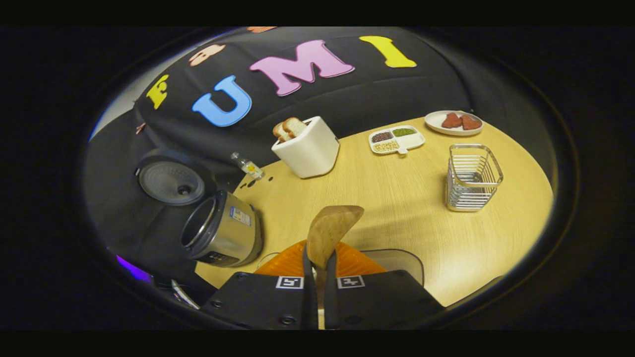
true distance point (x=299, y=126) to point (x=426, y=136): 35.5cm
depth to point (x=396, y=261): 16.8cm
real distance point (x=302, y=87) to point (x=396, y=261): 67.6cm
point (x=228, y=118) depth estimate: 56.8cm
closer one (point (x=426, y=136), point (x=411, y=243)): Point (x=411, y=243)
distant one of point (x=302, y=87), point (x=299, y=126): Point (x=302, y=87)
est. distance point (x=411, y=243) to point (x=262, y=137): 76.3cm
